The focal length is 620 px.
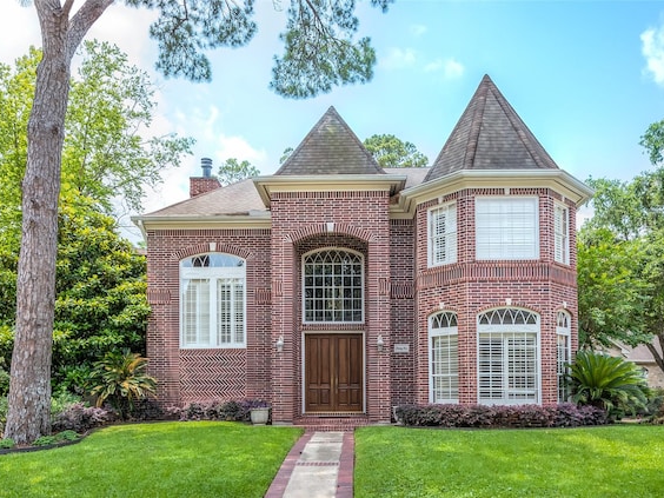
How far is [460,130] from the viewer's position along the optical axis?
558 inches

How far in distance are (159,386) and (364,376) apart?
15.9 feet

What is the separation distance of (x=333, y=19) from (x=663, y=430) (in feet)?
34.7

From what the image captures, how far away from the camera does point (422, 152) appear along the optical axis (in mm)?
34261

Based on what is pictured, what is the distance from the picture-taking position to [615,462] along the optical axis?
7.90 metres

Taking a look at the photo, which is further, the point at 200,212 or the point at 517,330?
the point at 200,212

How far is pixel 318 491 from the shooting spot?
7.08 meters

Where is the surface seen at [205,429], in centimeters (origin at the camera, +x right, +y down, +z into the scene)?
(-240, 342, 1178)

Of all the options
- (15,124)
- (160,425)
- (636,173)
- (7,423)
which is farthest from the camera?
(636,173)

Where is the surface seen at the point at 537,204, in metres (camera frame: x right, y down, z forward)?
(4.19, -0.91, 12.51)

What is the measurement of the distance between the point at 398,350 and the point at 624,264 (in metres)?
8.62

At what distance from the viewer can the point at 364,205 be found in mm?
13448

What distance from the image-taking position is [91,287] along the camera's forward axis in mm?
15355

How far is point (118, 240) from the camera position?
16.4 metres

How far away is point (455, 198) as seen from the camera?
12.8m

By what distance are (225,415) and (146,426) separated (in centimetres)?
188

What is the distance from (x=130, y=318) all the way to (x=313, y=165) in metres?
5.75

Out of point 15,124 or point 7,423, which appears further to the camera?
point 15,124

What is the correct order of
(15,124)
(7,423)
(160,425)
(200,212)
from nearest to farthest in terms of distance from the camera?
(7,423), (160,425), (200,212), (15,124)

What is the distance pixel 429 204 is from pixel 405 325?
2.86 m

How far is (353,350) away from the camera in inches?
571

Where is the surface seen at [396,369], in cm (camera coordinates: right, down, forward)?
(147, 275, 1412)

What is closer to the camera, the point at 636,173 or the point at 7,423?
the point at 7,423
